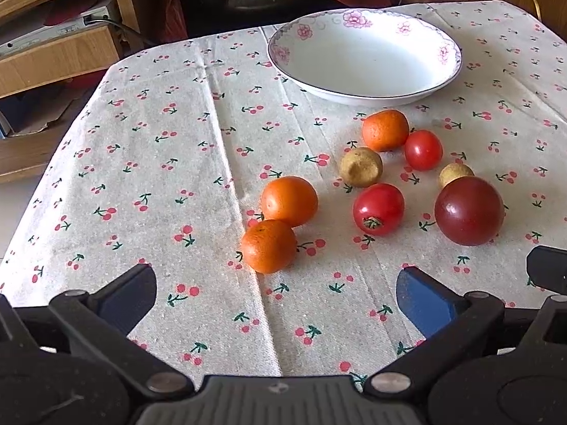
With the white floral plate at (347, 57) as reference, camera depth of the tomato at (378, 207): closer.
In image terms, the vertical direction the white floral plate at (347, 57) must move to reach the tomato at (378, 207) is down.
